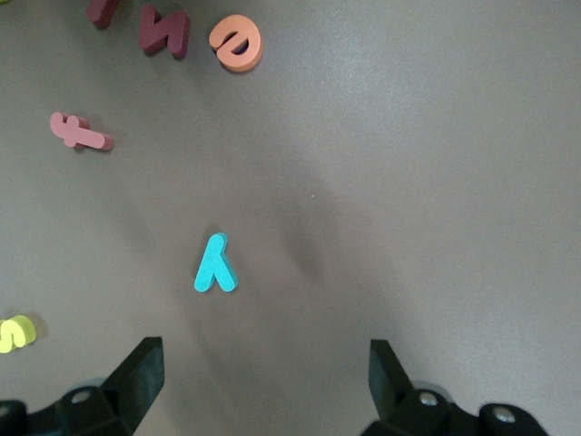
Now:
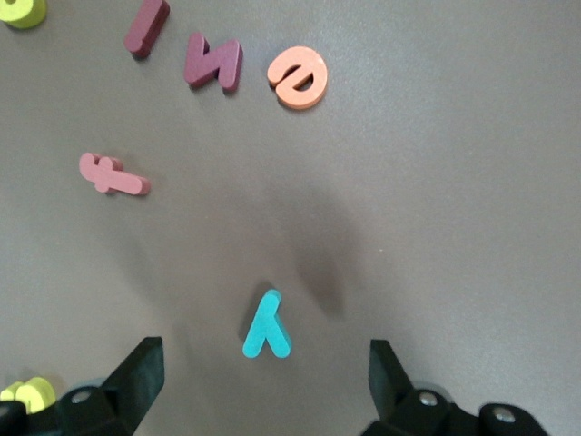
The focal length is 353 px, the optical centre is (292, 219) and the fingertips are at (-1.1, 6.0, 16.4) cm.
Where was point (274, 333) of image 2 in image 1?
[220, 270]
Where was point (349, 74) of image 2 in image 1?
[281, 39]
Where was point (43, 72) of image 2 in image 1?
[16, 40]
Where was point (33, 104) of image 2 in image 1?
[8, 69]
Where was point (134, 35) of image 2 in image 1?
[95, 7]
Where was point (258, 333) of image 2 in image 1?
[207, 270]
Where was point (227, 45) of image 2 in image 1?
[174, 15]
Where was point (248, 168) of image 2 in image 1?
[197, 125]
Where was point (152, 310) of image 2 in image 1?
[115, 253]
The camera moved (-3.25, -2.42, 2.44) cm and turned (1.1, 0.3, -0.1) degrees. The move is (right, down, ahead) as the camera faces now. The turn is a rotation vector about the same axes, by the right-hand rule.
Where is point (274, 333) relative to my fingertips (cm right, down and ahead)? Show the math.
Same point in image 1: (220, 270)
Lens distortion: small
With the camera's turn undone = (220, 270) rotated by (-1.1, -0.3, 0.1) degrees = (218, 277)
Shift in x = 218 − 274 = -56 px
Pixels from centre = 218 − 292 = -74 px
Depth = (focal length × move right − pixels from centre × move ahead) ÷ shift = (353 × (-3.25) − (-74) × 2.44) ÷ (-56) = (-1147.25 − (-180.56)) ÷ (-56) = -966.69 ÷ (-56) = 17.3 cm
Right of the camera = (x − centre x) × depth ÷ focal length = (274 − 292) × 17.3 ÷ 353 = -0.9 cm
Down from the camera = (y − centre y) × depth ÷ focal length = (333 − 219) × 17.3 ÷ 353 = 5.6 cm
Offset = (right, down, depth) − fingertips = (-0.9, 5.6, 17.3) − (-1.1, 6.0, 16.4) = (0.2, -0.4, 0.9) cm
Is that point where the fingertips would close? maybe
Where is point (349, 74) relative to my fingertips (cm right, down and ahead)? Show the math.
Same point in image 1: (281, 39)
Lens distortion: small
With the camera's turn undone = (281, 39) rotated by (-1.1, -0.3, 0.1) degrees = (280, 47)
Shift in x = 280 − 349 = -69 px
Pixels from centre = 280 − 292 = -12 px
Depth = (focal length × move right − pixels from centre × move ahead) ÷ shift = (353 × (-3.25) − (-12) × 2.44) ÷ (-69) = (-1147.25 − (-29.28)) ÷ (-69) = -1117.97 ÷ (-69) = 16.2 cm
Right of the camera = (x − centre x) × depth ÷ focal length = (349 − 292) × 16.2 ÷ 353 = 2.6 cm
Down from the camera = (y − centre y) × depth ÷ focal length = (74 − 219) × 16.2 ÷ 353 = -6.7 cm
Offset = (right, down, depth) − fingertips = (2.6, -6.7, 16.2) − (-1.1, 6.0, 16.4) = (3.7, -12.7, -0.2) cm
Is that point where the fingertips would close? no
